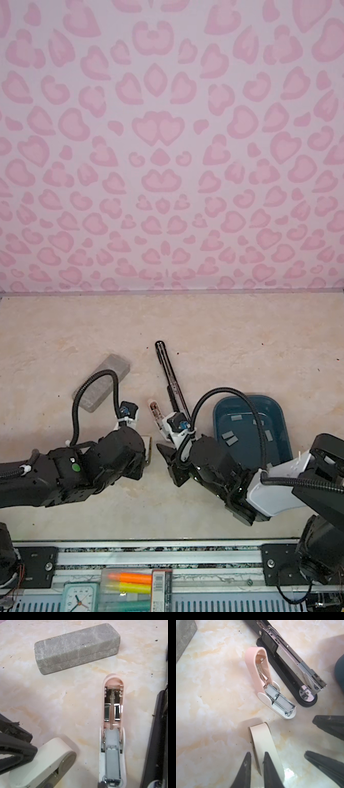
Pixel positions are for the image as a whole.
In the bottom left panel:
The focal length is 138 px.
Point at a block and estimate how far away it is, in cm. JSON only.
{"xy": [76, 648], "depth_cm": 24.6}
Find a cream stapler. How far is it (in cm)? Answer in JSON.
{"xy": [46, 764], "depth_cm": 12.6}
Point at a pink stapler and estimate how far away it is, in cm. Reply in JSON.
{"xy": [112, 749], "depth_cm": 14.5}
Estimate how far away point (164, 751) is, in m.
0.144
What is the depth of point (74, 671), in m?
0.263
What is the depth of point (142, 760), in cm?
15.2
